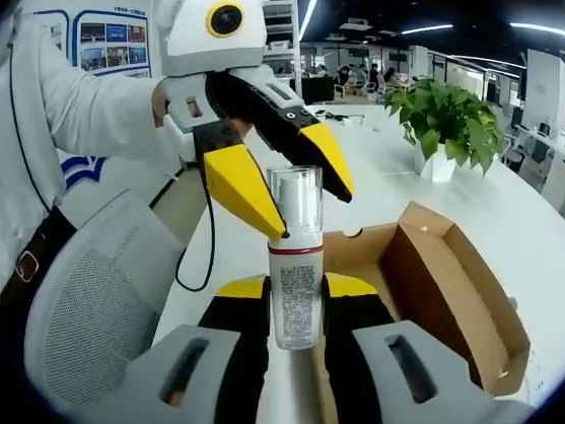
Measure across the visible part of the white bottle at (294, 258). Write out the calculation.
Actual size ≈ 2.7 cm
Edge pixels: (269, 259), (322, 257)
Size in the image = √((322 − 269)² + (259 − 257)²) = 53 px
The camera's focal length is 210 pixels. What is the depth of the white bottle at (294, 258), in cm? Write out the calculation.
Depth = focal length × actual size ÷ size in the image = 210 × 2.7 ÷ 53 = 10.7 cm
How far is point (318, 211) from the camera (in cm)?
10.8
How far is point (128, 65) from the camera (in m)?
1.250
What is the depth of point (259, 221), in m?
0.088
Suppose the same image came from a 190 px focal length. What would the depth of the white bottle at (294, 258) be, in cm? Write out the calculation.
Depth = focal length × actual size ÷ size in the image = 190 × 2.7 ÷ 53 = 9.7 cm
